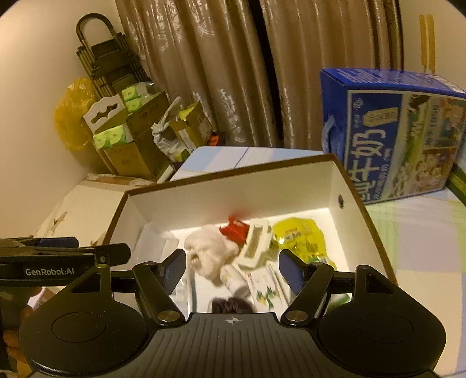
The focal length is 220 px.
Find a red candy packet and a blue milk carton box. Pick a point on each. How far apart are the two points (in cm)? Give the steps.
Red candy packet: pixel (236, 230), depth ≈ 34.0 cm
Blue milk carton box: pixel (393, 128), depth ≈ 23.4 cm
Offset across the image ≈ 26.8 cm
Depth offset = 34.0 - 23.4 = 10.6 cm
Total distance = √(offset across the image² + depth offset²) = √(26.8² + 10.6²) = 28.8 cm
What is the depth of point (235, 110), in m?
1.525
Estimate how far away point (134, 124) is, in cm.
96.1
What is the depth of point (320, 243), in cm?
31.7
